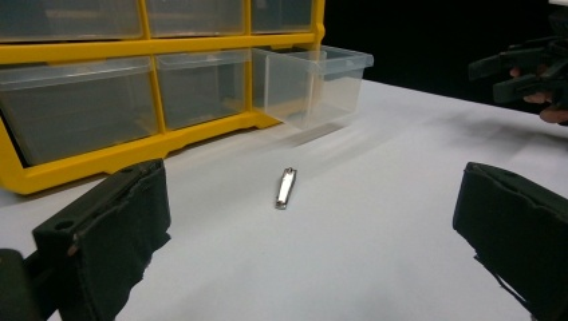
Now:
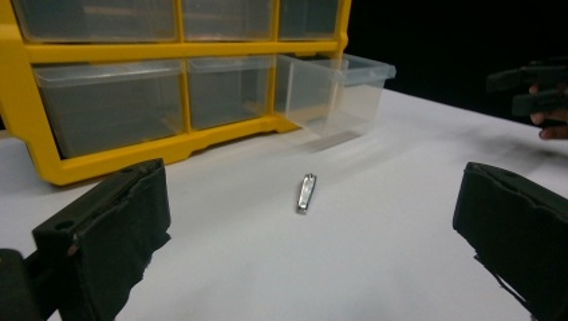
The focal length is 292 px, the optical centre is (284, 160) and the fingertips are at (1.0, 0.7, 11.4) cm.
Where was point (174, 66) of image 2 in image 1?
[142, 63]
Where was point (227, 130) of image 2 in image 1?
[204, 128]
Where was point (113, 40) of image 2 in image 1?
[73, 39]
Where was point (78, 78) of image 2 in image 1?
[36, 80]
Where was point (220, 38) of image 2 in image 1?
[190, 33]
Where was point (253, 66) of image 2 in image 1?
[227, 60]
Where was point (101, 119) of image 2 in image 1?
[67, 123]
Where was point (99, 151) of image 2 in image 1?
[68, 157]
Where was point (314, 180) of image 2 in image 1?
[294, 174]
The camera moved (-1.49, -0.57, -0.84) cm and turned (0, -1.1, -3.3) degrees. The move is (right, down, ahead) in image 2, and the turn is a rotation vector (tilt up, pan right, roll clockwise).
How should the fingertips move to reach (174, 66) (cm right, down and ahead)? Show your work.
In image 1: (142, 63)
Lens distortion: small
Corrected for the turn = (142, 63) rotated by (0, 1.1, 3.3) degrees = (155, 56)
Shift in x = 155 - 174 = -19 px
Pixels from centre = 155 - 284 = -129 px
Depth = (focal length * move right - pixels from centre * move ahead) / shift = (292 * (-1.49) - (-129) * (-0.84)) / (-19) = (-435.08 - 108.36) / (-19) = -543.44 / (-19) = 28.6 cm
Right of the camera ≈ -10.8 cm
Down from the camera ≈ -9.4 cm
From the fingertips = (right, down, depth) - fingertips = (-10.8, -9.4, 28.6) - (1.0, 0.7, 11.4) = (-11.8, -10.1, 17.2) cm
Is that point where the fingertips would close? no
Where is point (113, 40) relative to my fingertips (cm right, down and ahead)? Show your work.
In image 1: (73, 39)
Lens distortion: small
Corrected for the turn = (73, 39) rotated by (0, 1.1, 3.3) degrees = (89, 29)
Shift in x = 89 - 113 = -24 px
Pixels from centre = 89 - 284 = -195 px
Depth = (focal length * move right - pixels from centre * move ahead) / shift = (292 * (-1.49) - (-195) * (-0.84)) / (-24) = (-435.08 - 163.8) / (-24) = -598.88 / (-24) = 25.0 cm
Right of the camera ≈ -14.8 cm
Down from the camera ≈ -10.4 cm
From the fingertips = (right, down, depth) - fingertips = (-14.8, -10.4, 25.0) - (1.0, 0.7, 11.4) = (-15.8, -11.1, 13.6) cm
Is that point where the fingertips would close? no
